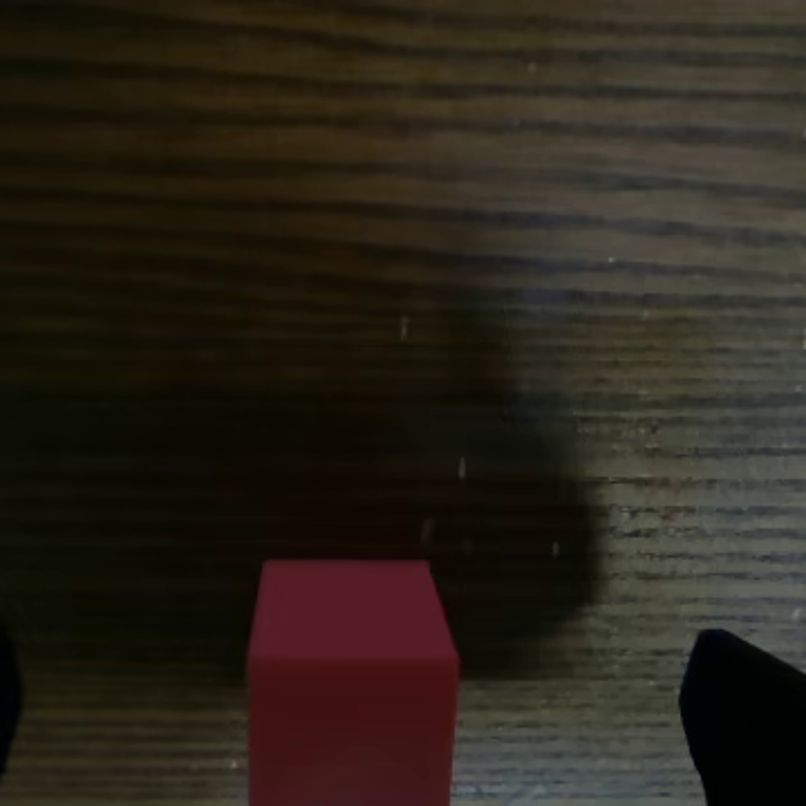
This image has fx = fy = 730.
How far is the red cube at 350,645 from where the fingertips are (centimetres)? 1.2
